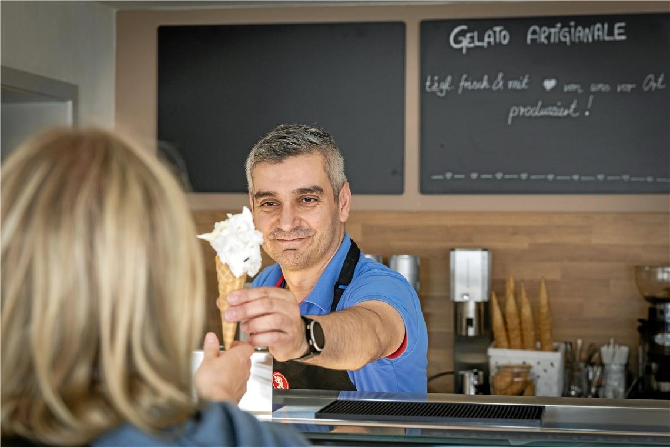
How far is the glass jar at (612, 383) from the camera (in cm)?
282.8
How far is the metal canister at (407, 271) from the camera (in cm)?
294.7
